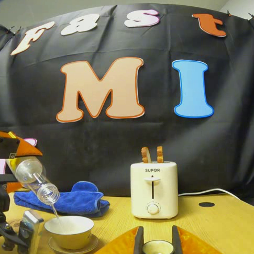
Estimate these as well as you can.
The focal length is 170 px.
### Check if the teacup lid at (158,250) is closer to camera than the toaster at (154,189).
yes

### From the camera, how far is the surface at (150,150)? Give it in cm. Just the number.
65.9

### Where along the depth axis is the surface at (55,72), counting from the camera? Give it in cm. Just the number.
78.0

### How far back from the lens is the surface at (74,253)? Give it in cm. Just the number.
18.5

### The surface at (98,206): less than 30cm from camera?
no

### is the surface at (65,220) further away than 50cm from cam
no

